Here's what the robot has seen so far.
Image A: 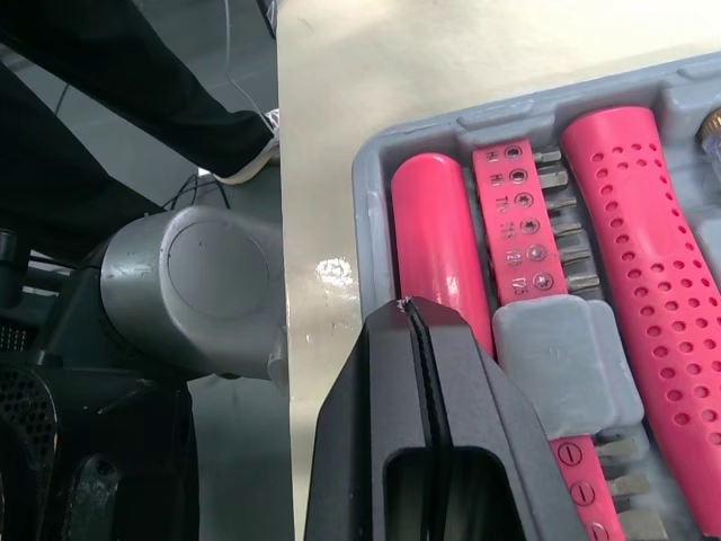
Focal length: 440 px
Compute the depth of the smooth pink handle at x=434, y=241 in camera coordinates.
That's 0.115 metres.
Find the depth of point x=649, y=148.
Roughly 0.111 metres from the viewpoint.
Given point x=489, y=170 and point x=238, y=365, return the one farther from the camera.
Point x=238, y=365, by depth.
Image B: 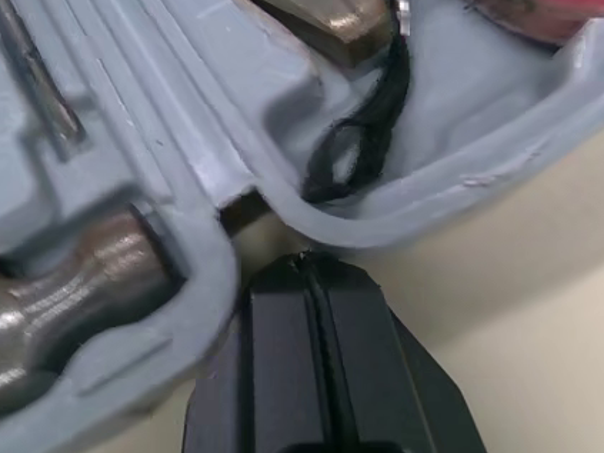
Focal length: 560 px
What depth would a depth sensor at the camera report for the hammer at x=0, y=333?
I'd say 0.087 metres.
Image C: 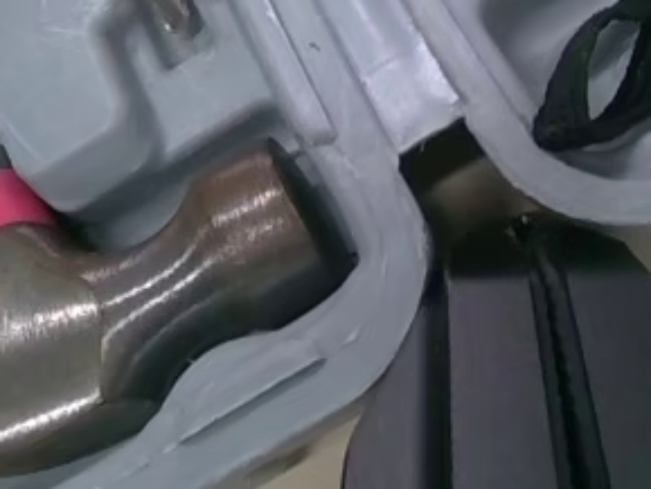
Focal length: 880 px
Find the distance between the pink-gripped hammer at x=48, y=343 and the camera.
It's roughly 0.100 metres from the lens.
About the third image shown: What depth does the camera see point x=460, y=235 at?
About 0.096 metres.
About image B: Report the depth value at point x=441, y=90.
Roughly 0.102 metres.
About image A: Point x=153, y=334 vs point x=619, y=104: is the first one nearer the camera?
No.
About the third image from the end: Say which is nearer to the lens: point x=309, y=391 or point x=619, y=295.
point x=619, y=295
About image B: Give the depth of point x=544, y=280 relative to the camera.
The camera is 0.095 metres from point x=544, y=280.
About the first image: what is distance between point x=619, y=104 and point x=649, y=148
Just about 0.017 metres.
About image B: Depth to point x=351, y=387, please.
Roughly 0.064 metres.
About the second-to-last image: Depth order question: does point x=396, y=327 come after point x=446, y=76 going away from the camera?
No.
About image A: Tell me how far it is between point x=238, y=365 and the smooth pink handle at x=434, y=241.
Straight line: 0.165 metres.
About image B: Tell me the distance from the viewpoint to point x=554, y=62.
The depth is 0.095 metres.
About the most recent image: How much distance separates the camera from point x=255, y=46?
I'd say 0.097 metres.
